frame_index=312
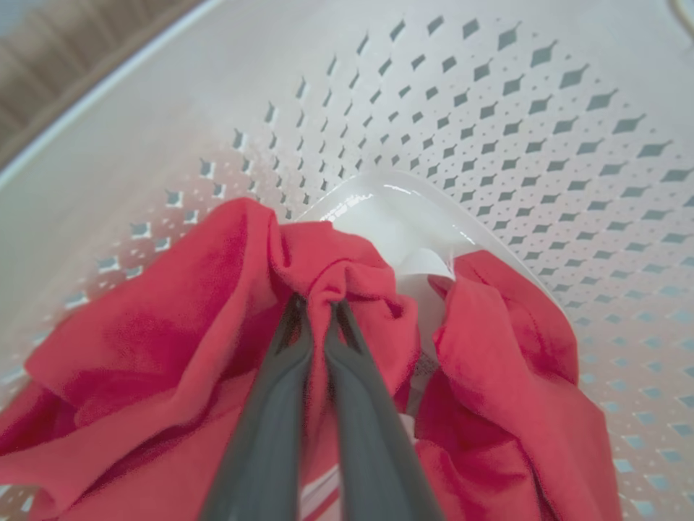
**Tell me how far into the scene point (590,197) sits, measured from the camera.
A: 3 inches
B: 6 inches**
B

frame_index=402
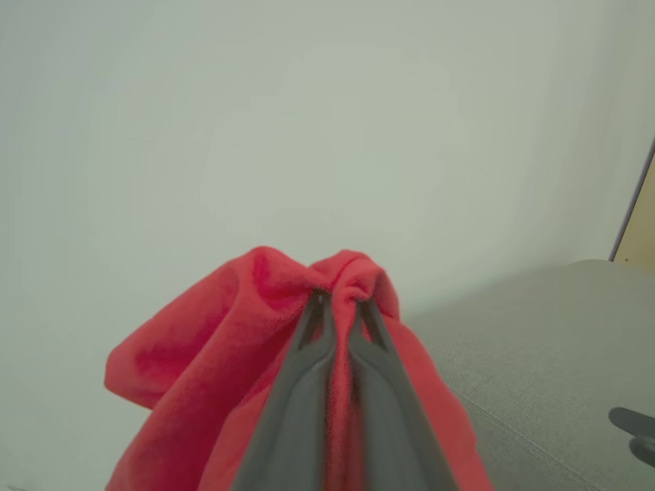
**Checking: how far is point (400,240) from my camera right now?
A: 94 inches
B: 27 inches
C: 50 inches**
B

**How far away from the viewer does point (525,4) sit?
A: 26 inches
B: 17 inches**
A

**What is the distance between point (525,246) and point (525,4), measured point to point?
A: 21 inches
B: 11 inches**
A

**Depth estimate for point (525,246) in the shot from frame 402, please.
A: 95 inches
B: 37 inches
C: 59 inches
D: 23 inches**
B

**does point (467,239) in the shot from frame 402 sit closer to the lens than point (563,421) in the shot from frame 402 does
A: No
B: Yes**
A

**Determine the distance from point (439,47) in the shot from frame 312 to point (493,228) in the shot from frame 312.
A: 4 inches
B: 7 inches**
A

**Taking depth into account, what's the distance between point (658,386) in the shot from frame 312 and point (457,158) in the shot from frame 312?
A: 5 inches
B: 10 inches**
A

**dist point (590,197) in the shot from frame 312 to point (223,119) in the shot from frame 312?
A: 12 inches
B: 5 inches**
B

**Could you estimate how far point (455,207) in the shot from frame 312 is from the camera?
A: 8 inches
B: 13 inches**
A

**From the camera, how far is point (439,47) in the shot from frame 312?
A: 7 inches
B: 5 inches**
B

